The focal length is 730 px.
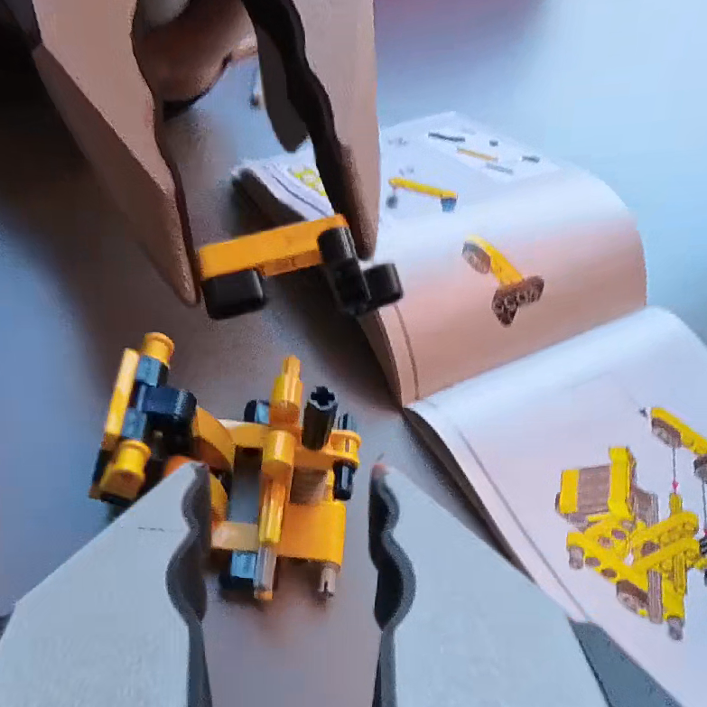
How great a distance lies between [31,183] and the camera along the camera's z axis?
27.1cm

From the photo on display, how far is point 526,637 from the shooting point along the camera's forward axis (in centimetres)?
8.8

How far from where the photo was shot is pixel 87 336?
0.228m

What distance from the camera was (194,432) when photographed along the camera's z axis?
0.173m

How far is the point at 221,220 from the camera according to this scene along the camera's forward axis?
27.1 centimetres

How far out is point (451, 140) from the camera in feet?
0.991

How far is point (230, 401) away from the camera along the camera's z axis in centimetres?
21.9
